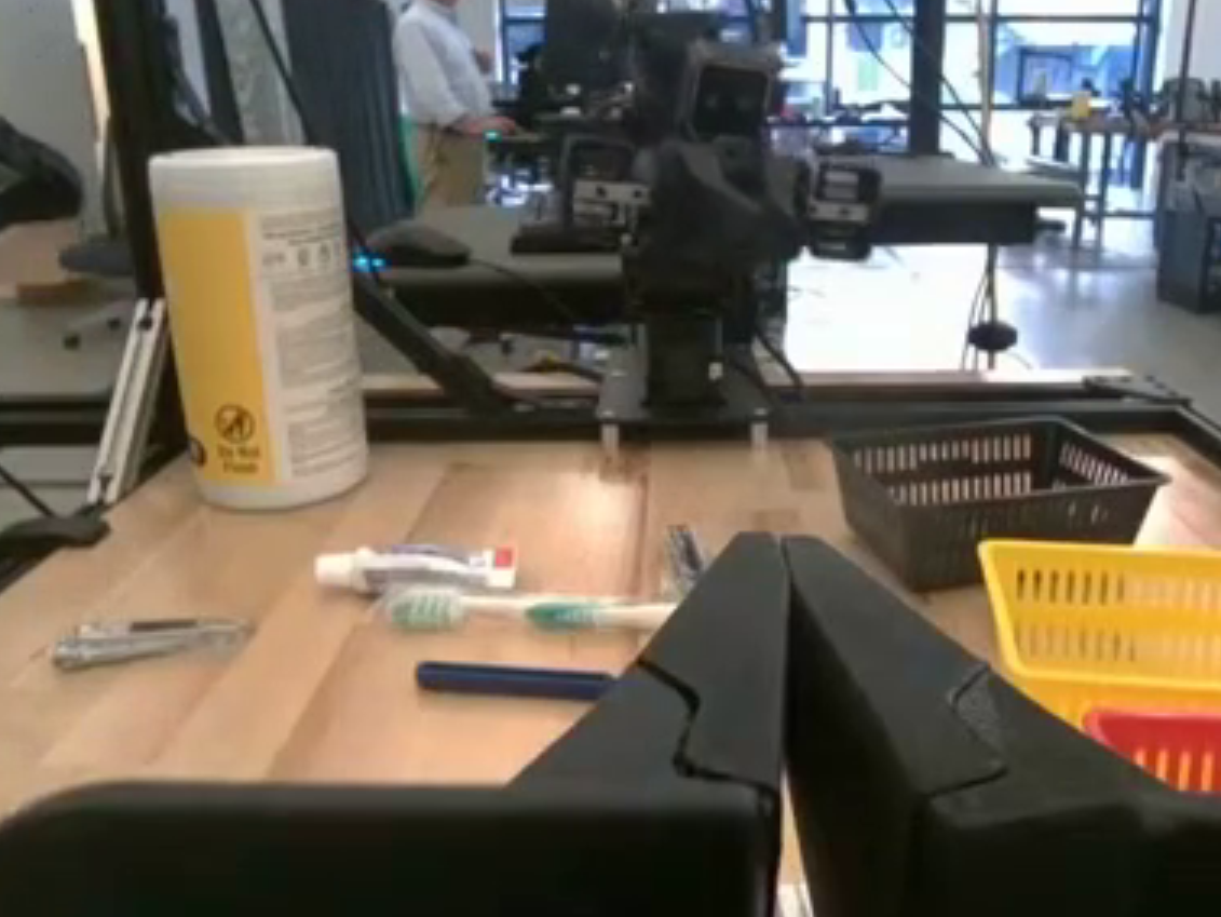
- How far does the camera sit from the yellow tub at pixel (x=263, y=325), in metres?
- 0.606 metres or so.
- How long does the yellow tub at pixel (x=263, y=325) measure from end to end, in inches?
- I'd guess 8.4 inches.
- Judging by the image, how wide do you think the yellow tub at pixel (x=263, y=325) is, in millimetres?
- That'd be about 102 millimetres.
